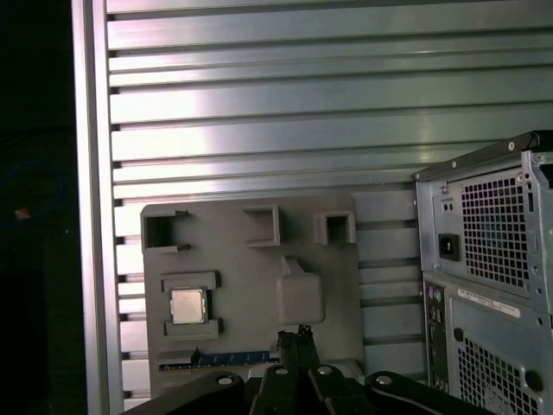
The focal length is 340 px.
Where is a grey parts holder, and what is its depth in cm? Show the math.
Pixel: (223, 293)
Edges: (146, 300), (358, 288)
Apparent size = √((358 - 146)² + (300 - 288)²) = 212 px
Actual size ≈ 21.7 cm
Distance from the camera = focal length · actual size / apparent size = 340 · 21.7 / 212 = 34.8 cm
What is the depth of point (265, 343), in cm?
34.7
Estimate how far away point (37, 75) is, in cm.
120.4
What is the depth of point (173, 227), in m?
0.352
